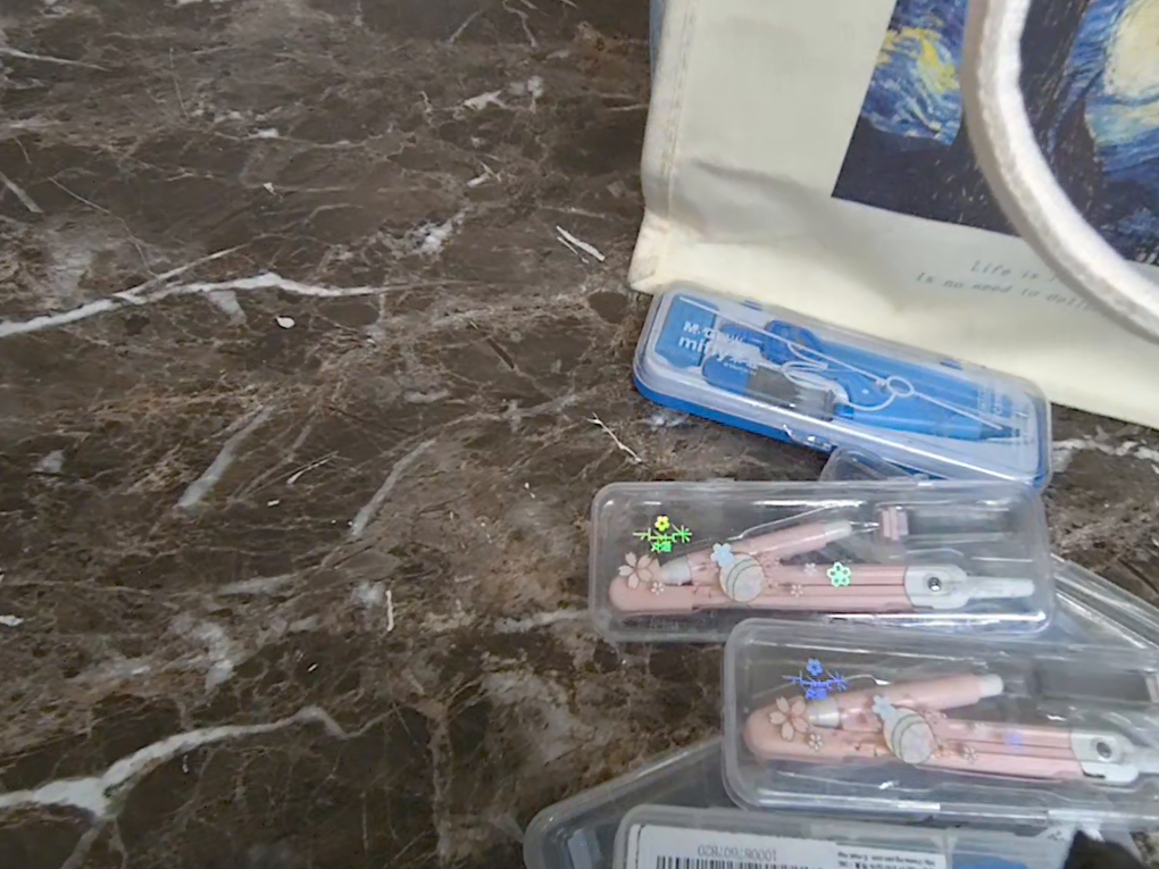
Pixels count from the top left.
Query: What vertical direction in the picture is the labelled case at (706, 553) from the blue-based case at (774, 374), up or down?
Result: down
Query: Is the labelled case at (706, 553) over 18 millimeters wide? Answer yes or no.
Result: Yes
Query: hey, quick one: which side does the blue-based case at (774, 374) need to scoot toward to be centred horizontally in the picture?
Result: left
